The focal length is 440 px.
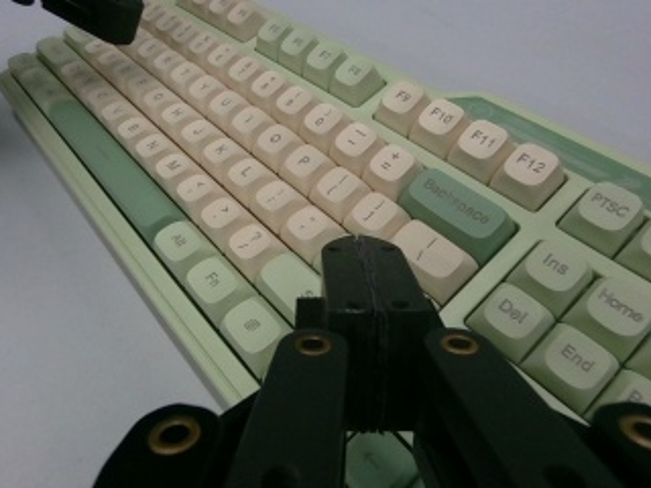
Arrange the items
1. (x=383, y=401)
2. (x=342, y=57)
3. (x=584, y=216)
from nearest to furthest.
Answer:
(x=383, y=401), (x=584, y=216), (x=342, y=57)

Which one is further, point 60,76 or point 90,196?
point 60,76

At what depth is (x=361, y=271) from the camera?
0.089m

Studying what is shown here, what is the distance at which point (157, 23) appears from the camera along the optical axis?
0.817 feet

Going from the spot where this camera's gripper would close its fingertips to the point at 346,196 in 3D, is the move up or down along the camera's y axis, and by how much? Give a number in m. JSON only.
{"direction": "up", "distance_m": 0.024}

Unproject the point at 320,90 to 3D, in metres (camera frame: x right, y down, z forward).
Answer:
(-0.002, -0.069, 0.200)

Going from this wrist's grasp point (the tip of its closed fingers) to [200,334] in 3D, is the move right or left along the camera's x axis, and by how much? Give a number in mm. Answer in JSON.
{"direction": "left", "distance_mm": 48}

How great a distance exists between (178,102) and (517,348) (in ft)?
0.592

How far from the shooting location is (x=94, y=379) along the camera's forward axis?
0.165 meters

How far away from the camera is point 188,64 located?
0.223 meters

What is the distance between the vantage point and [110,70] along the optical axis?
9.20 inches

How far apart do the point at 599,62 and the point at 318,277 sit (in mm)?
196

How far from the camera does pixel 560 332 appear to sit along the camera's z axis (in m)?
0.120

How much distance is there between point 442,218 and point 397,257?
0.055 meters

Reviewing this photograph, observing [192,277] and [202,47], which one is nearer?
[192,277]

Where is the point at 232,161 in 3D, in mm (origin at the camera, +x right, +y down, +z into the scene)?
(-38, -34, 180)

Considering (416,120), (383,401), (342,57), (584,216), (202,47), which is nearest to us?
(383,401)

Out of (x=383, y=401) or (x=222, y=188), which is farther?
(x=222, y=188)

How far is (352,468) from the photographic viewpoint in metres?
0.108

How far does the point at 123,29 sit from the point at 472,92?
6.28 inches

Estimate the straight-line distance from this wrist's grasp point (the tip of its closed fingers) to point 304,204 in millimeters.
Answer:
56

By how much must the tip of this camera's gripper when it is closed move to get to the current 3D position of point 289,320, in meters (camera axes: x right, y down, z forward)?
(-0.018, 0.017, 0.026)

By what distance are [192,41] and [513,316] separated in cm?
20.6

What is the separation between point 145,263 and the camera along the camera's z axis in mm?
164

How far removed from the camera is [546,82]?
22.4 centimetres

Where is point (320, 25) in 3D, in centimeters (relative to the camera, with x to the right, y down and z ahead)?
(-0.3, -14.2, 28.6)
